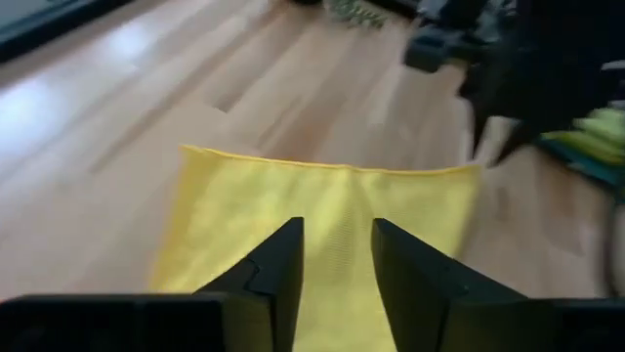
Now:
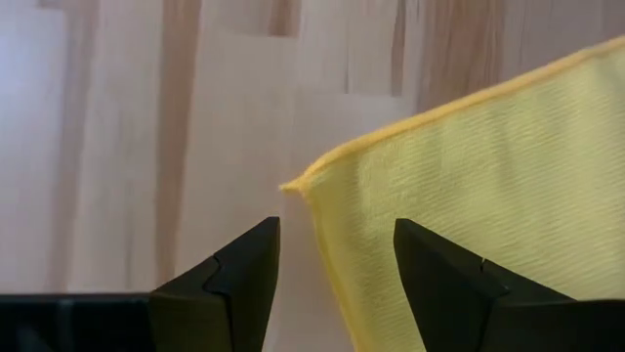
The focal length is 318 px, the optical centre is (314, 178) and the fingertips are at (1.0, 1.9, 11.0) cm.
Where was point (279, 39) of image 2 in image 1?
[219, 109]
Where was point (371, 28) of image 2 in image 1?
[261, 123]
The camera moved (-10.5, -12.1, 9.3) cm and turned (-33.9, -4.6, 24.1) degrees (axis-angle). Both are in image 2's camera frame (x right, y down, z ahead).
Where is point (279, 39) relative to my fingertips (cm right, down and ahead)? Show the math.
Same point in image 1: (219, 109)
Lens distortion: small
Corrected for the turn = (219, 109) rotated by (33.9, 4.6, -24.1) degrees = (147, -73)
Shift in x = 147 - 279 = -132 px
Pixels from centre = 147 - 314 = -167 px
Depth = (focal length * move right - pixels from centre * move ahead) / shift = (318 * (-10.5) - (-167) * 9.3) / (-132) = (-3339 - (-1553.1)) / (-132) = -1785.9 / (-132) = 13.5 cm
Right of the camera = (x - centre x) * depth / focal length = (279 - 314) * 13.5 / 318 = -1.5 cm
Down from the camera = (y - centre y) * depth / focal length = (39 - 178) * 13.5 / 318 = -5.9 cm
Offset = (right, down, depth) - fingertips = (-1.5, -5.9, 13.5) - (1.0, 1.9, 11.0) = (-2.5, -7.8, 2.5) cm
Between the fingers? no
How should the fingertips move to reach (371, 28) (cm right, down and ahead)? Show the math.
Same point in image 1: (261, 123)
Lens distortion: small
Corrected for the turn = (261, 123) rotated by (33.9, 4.6, -24.1) degrees = (203, -80)
Shift in x = 203 - 371 = -168 px
Pixels from centre = 203 - 314 = -111 px
Depth = (focal length * move right - pixels from centre * move ahead) / shift = (318 * (-10.5) - (-111) * 9.3) / (-168) = (-3339 - (-1032.3)) / (-168) = -2306.7 / (-168) = 13.7 cm
Right of the camera = (x - centre x) * depth / focal length = (371 - 314) * 13.7 / 318 = 2.5 cm
Down from the camera = (y - centre y) * depth / focal length = (28 - 178) * 13.7 / 318 = -6.5 cm
Offset = (right, down, depth) - fingertips = (2.5, -6.5, 13.7) - (1.0, 1.9, 11.0) = (1.5, -8.4, 2.7) cm
Between the fingers? no
